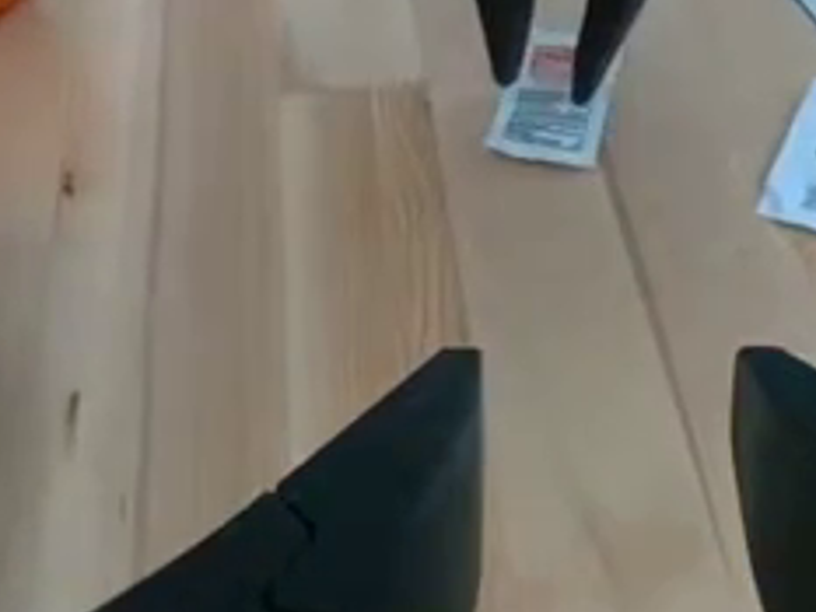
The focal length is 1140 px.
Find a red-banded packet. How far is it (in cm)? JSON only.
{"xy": [551, 127], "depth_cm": 33.3}
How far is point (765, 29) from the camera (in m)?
0.366
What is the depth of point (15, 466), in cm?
25.3
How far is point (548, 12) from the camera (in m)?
0.371
